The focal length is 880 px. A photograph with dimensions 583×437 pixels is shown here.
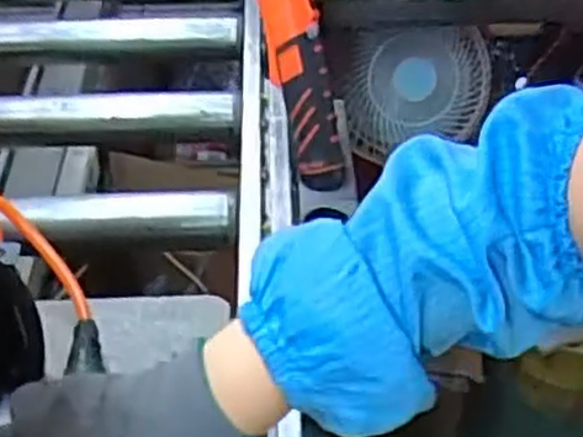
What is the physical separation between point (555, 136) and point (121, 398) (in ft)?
0.76

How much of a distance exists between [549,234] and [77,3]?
0.79 metres

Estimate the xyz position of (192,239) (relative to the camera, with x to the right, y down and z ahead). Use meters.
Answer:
(-0.081, 0.017, 0.721)

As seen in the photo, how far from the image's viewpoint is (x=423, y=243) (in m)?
0.40

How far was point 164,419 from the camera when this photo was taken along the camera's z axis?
1.346 ft

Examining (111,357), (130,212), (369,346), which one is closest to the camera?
(369,346)

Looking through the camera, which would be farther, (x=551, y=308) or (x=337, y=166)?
(x=337, y=166)

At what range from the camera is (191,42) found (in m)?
0.92

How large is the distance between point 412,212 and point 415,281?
1.29 inches

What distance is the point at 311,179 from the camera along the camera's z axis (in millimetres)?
741

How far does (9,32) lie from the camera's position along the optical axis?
89.6cm

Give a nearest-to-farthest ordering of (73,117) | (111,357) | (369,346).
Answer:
1. (369,346)
2. (111,357)
3. (73,117)

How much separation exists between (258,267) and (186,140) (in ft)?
1.36

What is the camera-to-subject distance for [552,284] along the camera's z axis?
385 millimetres

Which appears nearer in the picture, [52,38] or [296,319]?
[296,319]

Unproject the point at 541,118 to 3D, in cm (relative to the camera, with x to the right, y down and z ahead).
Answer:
(11.1, -4.5, 39.0)

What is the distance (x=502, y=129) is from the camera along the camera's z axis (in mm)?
384

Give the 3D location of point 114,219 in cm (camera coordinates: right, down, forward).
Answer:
(-14.2, 0.0, 70.6)

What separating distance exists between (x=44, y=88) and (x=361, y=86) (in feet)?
1.19

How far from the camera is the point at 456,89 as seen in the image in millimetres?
1050

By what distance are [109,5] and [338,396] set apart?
0.76 m

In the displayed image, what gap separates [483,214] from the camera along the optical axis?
0.38m
